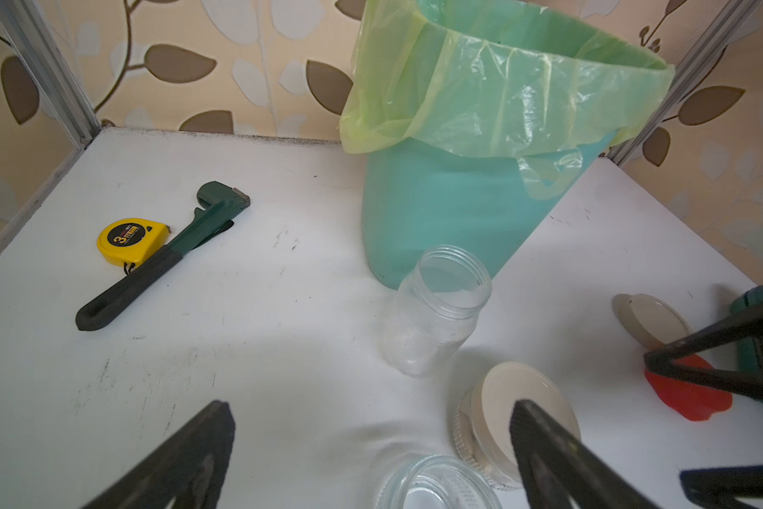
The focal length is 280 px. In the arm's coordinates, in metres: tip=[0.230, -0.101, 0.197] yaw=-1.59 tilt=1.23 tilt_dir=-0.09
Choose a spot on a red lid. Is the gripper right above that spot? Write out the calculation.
Red lid: at (688, 397)
Spot straight below the gripper: (329, 488)
Gap right in the picture ≈ 0.381 m
Gap up in the picture ≈ 0.076 m
Picture right, in the arm's axes = (cos(yaw), sin(yaw)) = (cos(-1.59), sin(-1.59)) = (-0.019, -1.000)
Picture up, in the arm's axes = (-sin(yaw), cos(yaw)) = (1.000, -0.019)
Move = gap right · picture right + gap up · picture up = 0.381 · (-0.019, -1.000) + 0.076 · (1.000, -0.019) = (0.069, -0.382) m
New position = tip + move = (0.230, -0.101) + (0.069, -0.382) = (0.299, -0.483) m
Distance to move = √(0.069² + (-0.382)²) = 0.388 m
Lined up (within 0.02 m)? 0.388 ≥ 0.02, so no
